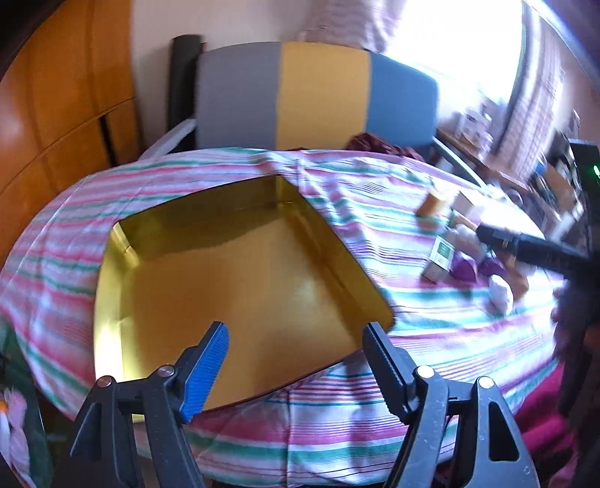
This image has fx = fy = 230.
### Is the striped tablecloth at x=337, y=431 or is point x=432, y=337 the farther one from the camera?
Point x=432, y=337.

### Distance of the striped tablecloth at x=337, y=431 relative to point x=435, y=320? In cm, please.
17cm.

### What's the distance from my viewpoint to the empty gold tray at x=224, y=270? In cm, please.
27cm.

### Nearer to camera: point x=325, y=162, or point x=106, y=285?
Point x=106, y=285.

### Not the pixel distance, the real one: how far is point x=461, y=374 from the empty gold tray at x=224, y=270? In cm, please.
32cm.

